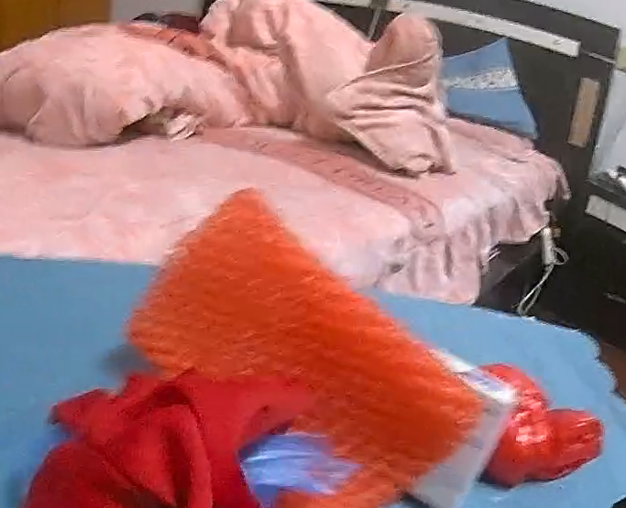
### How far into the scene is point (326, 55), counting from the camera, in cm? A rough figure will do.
roughly 117 cm

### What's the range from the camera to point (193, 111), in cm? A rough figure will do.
roughly 107 cm

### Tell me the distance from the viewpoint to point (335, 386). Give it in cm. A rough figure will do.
roughly 21 cm

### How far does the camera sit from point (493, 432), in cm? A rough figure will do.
roughly 21 cm

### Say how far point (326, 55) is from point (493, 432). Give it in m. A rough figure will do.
roughly 1.08 m

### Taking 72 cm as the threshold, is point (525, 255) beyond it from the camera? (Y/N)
Y

